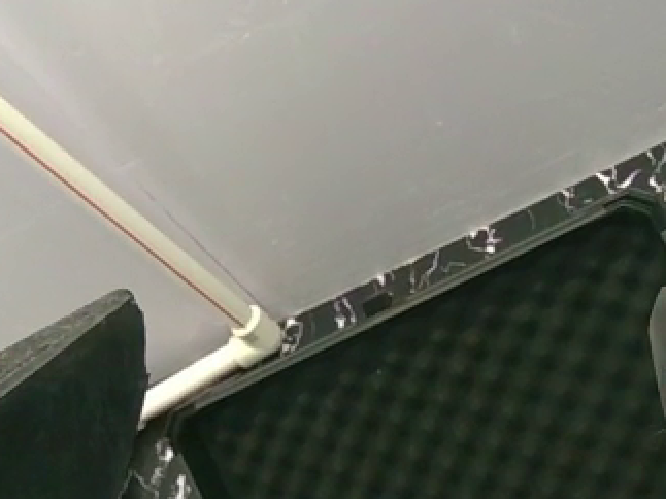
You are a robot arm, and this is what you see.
If you stretched a string from the point at 565,100 straight to the point at 273,355, how long would it be? No need to be exact. Tell me briefly.
Around 15 inches, point to point.
What's the distance from my viewpoint to the point at 565,100? No need to be exact. Tell me briefly.
Depth: 29 inches.
which one is more distant the point at 9,124 or the point at 273,355
Answer in a sentence.
That would be the point at 273,355.
Need the farther of the point at 578,295 and the point at 93,95 from the camera. Answer in a sentence.
The point at 93,95 is deeper.
How far would I have to move to get from the point at 559,145 to the point at 93,95 in a straight line? No need to be exact. Tell me briefly.
Close to 15 inches.
What's the depth of the point at 559,145 in this frame? No need to be exact. Tell me briefly.
30 inches.
distance from camera to the point at 419,25? No need to be exact. Tell me briefly.
27 inches.
